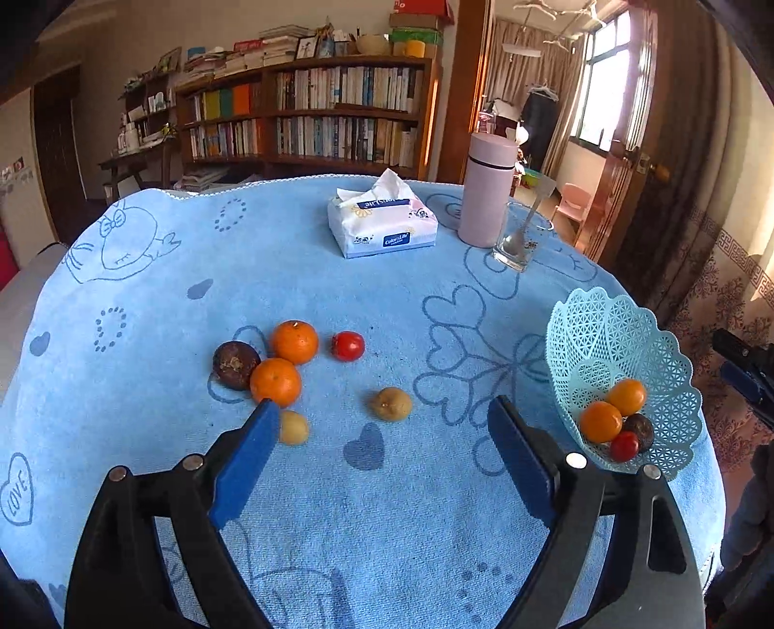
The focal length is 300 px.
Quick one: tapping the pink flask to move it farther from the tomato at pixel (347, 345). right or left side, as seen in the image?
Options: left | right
left
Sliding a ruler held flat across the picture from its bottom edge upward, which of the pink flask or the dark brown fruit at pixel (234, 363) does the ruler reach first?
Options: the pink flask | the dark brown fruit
the dark brown fruit
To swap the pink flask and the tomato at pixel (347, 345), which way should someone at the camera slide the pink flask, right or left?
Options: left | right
left
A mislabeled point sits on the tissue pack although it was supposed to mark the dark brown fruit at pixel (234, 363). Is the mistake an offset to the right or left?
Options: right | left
right
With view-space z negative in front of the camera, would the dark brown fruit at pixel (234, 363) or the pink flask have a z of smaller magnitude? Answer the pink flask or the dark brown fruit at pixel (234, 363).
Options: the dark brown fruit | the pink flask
the dark brown fruit
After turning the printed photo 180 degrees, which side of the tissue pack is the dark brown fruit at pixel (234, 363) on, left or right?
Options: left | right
right
